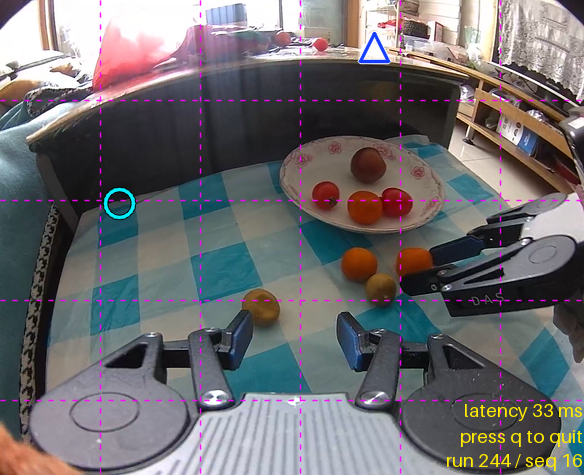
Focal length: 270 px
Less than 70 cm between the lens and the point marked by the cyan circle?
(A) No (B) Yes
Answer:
B
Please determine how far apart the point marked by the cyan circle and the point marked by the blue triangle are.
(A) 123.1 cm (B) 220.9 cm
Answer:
B
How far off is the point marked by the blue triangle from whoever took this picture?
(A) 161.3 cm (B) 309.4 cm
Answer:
A
